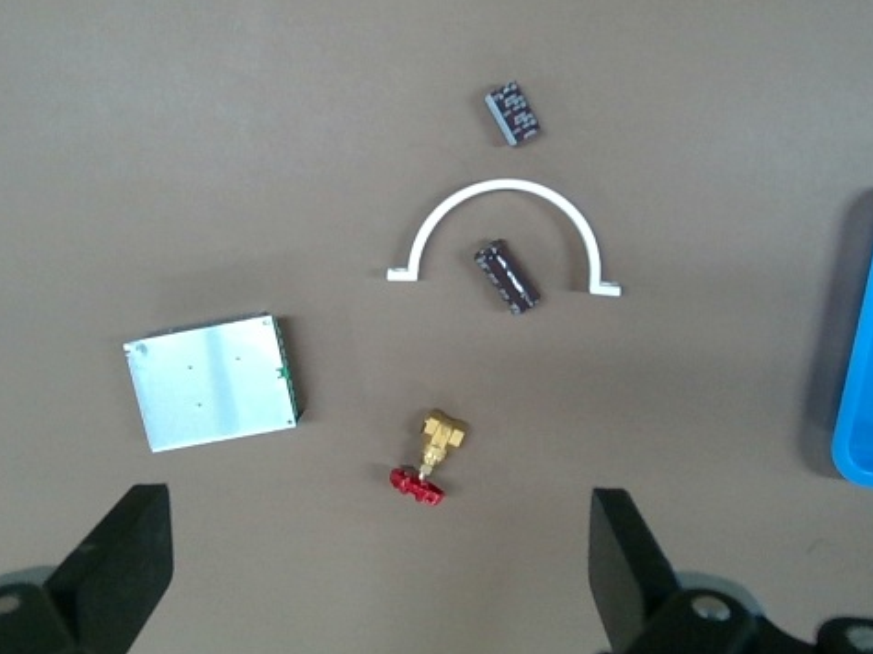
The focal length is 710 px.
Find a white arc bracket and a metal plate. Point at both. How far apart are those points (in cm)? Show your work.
White arc bracket: at (600, 287), depth ≈ 60.1 cm
Metal plate: at (212, 383), depth ≈ 60.1 cm
Offset across the image ≈ 33.7 cm
Depth offset = 60.1 − 60.1 = 0.0 cm
Straight-line distance = √(offset across the image² + depth offset²) = √(33.7² + 0.0²) = 33.7 cm
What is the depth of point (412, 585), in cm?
66.0
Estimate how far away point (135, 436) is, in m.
0.647
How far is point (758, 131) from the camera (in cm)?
60.8
